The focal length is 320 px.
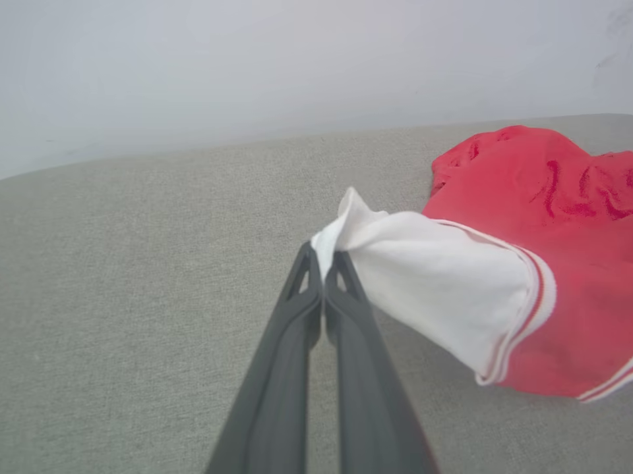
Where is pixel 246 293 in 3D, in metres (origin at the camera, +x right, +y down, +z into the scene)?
(-0.056, 0.046, 0.264)

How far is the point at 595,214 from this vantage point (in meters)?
0.289

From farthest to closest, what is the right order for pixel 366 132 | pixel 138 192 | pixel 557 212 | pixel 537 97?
pixel 537 97
pixel 366 132
pixel 138 192
pixel 557 212

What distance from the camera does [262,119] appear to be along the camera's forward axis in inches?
23.28

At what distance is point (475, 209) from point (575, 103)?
26.00 inches

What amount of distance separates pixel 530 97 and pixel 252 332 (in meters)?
0.750

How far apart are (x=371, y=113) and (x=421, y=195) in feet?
1.135

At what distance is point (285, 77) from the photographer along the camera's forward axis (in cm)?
54.0

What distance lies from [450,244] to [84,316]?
276 millimetres

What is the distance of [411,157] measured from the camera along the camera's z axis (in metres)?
0.389

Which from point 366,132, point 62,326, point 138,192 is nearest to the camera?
point 62,326

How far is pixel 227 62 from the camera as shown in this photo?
50.9cm

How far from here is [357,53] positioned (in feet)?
1.740

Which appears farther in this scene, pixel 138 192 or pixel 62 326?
pixel 138 192

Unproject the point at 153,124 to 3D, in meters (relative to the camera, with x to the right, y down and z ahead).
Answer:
(-0.285, -0.197, 0.565)

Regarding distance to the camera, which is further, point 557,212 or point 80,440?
point 557,212

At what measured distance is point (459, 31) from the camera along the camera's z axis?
0.527 metres

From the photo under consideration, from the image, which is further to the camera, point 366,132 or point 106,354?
point 366,132

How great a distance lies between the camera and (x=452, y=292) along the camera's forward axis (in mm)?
121

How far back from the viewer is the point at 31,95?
49.6cm

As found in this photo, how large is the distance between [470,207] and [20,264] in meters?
0.413

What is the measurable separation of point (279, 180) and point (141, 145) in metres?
0.372

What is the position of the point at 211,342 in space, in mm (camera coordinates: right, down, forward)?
(-77, 77, 240)
